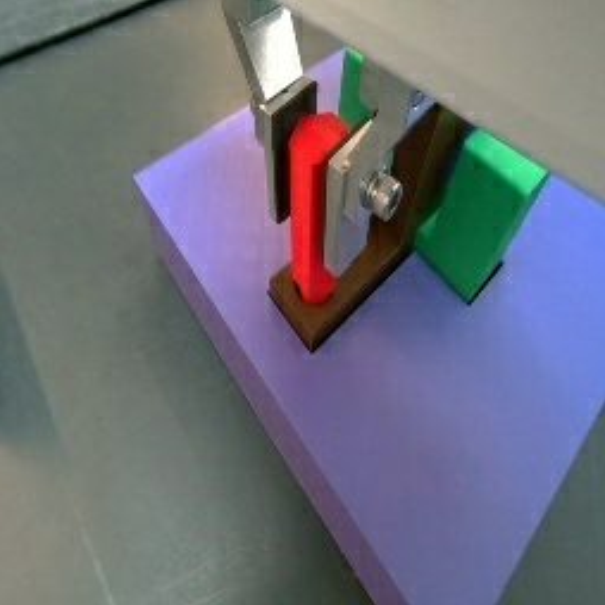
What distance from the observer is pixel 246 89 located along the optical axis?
34.3cm

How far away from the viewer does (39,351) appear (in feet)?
0.73

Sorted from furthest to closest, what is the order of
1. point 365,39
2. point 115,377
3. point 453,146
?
point 115,377 → point 453,146 → point 365,39

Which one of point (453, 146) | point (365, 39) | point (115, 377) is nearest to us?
point (365, 39)

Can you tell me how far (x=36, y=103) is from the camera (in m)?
0.32

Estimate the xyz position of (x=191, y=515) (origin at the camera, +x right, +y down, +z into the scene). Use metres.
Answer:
(-0.057, 0.083, 0.190)

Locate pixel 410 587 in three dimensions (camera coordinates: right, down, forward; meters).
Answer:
(0.039, 0.078, 0.134)

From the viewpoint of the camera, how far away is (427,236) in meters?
0.19

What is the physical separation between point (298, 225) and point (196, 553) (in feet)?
0.43

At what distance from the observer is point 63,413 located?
0.681 feet

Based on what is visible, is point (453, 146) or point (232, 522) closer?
point (453, 146)

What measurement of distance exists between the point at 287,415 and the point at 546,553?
0.490 ft

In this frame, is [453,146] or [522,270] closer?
[453,146]

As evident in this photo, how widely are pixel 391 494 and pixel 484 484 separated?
0.127 feet

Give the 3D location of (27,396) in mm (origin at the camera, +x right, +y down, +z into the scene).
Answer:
(-159, 41, 210)

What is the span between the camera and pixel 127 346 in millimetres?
228

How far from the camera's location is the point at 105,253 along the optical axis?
0.839 ft

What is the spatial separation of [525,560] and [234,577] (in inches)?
5.80

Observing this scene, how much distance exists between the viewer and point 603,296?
195mm

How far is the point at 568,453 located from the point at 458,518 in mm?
56

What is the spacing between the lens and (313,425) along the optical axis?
158 millimetres

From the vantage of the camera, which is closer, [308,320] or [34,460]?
[308,320]

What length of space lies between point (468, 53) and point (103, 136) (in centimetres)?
31.9
